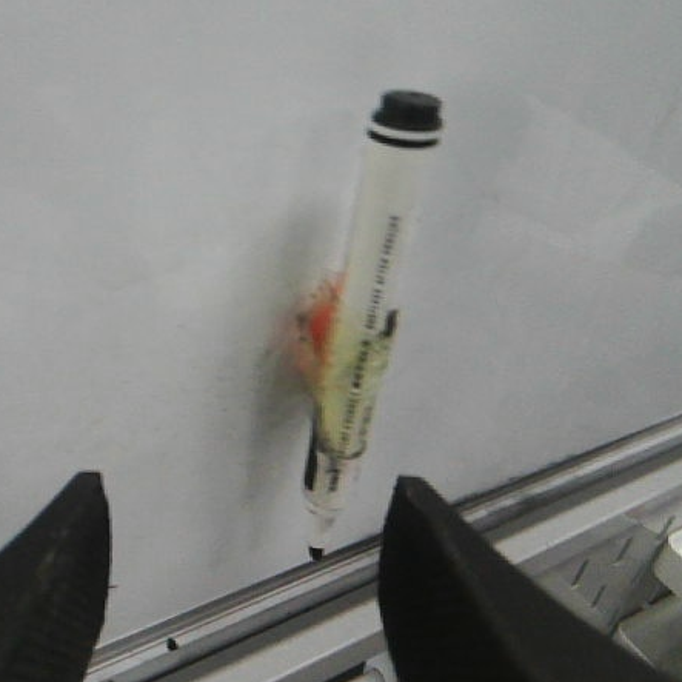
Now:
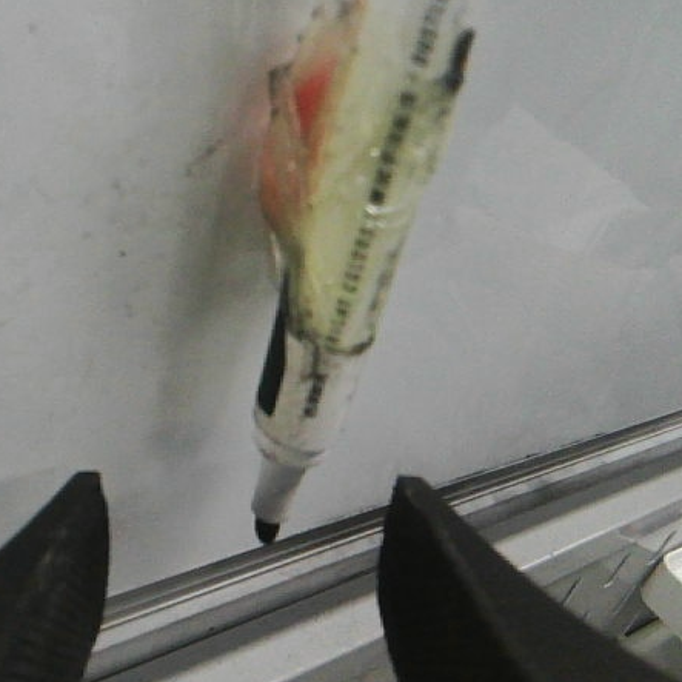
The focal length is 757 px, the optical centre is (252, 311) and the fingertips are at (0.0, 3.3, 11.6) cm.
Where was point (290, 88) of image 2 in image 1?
[308, 325]
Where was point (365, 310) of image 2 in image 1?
[357, 435]
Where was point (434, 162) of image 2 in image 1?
[387, 364]
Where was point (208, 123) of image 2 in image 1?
[266, 341]
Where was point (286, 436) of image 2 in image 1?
[321, 501]
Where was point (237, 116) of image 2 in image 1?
[281, 334]
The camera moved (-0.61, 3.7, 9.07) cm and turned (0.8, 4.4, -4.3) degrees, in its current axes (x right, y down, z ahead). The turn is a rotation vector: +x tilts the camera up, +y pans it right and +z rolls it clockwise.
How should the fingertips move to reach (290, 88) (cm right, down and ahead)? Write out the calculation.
Same point in image 1: (308, 325)
Lens distortion: small
With the camera's turn undone = (308, 325) rotated by (-0.8, -4.4, 4.3) degrees = (248, 337)
Shift in y = 337 - 88 = 249 px
Pixels from centre = 337 - 311 = 26 px
Depth = (focal length * move down - pixels from centre * move ahead) / shift = (757 * 3.7 - 26 * 9.07) / 249 = (2800.9 - 235.82) / 249 = 2565.08 / 249 = 10.3 cm
Right of the camera = (x - centre x) * depth / focal length = (290 - 252) * 10.3 / 757 = 0.5 cm
Down from the camera = (y - centre y) * depth / focal length = (88 - 311) * 10.3 / 757 = -3.0 cm
From the fingertips = (right, down, depth) - fingertips = (0.5, -3.0, 10.3) - (0.0, 3.3, 11.6) = (0.5, -6.3, -1.3) cm
Is that point where the fingertips would close? no
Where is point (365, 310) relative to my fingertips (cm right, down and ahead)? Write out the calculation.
Same point in image 1: (357, 435)
Lens distortion: small
With the camera's turn undone = (357, 435) rotated by (-0.8, -4.4, 4.3) degrees = (289, 450)
Shift in y = 450 - 310 = 140 px
Pixels from centre = 450 - 311 = 139 px
Depth = (focal length * move down - pixels from centre * move ahead) / shift = (757 * 3.7 - 139 * 9.07) / 140 = (2800.9 - 1260.73) / 140 = 1540.17 / 140 = 11.0 cm
Right of the camera = (x - centre x) * depth / focal length = (365 - 252) * 11.0 / 757 = 1.6 cm
Down from the camera = (y - centre y) * depth / focal length = (310 - 311) * 11.0 / 757 = 0.0 cm
From the fingertips = (right, down, depth) - fingertips = (1.6, 0.0, 11.0) - (0.0, 3.3, 11.6) = (1.6, -3.3, -0.6) cm
Is that point where the fingertips would close? no
